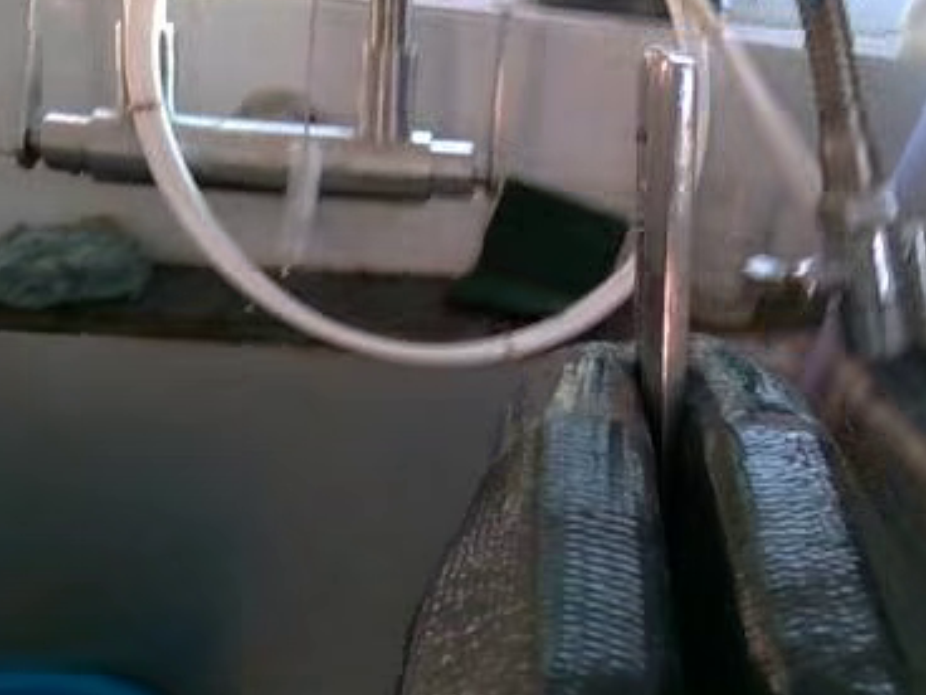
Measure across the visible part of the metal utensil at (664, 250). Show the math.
Real size ≈ 3.5 cm
Opposite edges: (659, 462), (669, 51)
Apparent size = sqrt((669 - 659)^2 + (462 - 51)^2) = 411 px
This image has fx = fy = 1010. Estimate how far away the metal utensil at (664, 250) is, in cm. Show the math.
Depth = focal length * real size / apparent size = 1010 * 3.5 / 411 = 8.6 cm
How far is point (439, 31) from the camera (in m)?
0.429
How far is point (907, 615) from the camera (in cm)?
6.2
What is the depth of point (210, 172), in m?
0.400
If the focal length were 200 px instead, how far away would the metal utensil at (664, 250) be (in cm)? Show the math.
Depth = focal length * real size / apparent size = 200 * 3.5 / 411 = 1.7 cm
